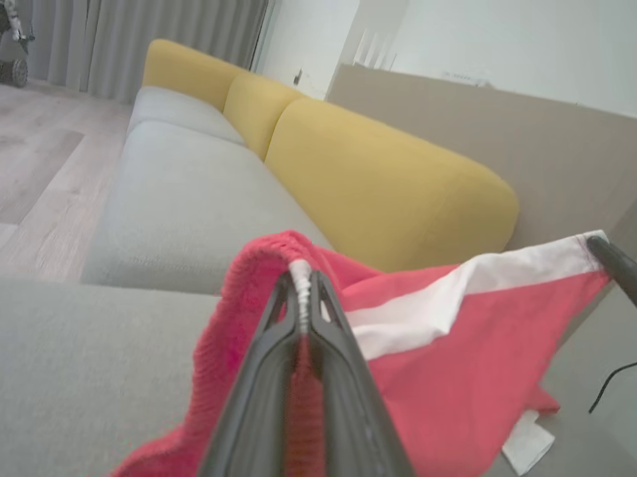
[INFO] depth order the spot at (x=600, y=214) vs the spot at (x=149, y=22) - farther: the spot at (x=149, y=22)
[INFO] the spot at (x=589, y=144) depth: 0.75 m
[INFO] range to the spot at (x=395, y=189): 0.81 m
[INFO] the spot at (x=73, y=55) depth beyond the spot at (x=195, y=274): 2.16 m
